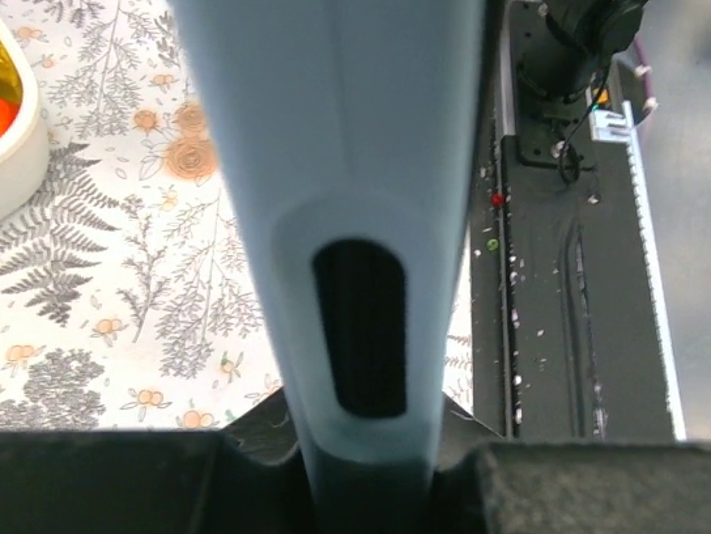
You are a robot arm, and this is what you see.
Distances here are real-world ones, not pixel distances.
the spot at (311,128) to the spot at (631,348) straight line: 16.5 in
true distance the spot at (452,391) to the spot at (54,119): 15.5 in
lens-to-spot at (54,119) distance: 17.1 in
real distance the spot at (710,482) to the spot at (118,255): 16.2 in
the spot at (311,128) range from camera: 1.5 in
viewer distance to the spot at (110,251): 15.4 in
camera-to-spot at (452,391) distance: 14.5 in
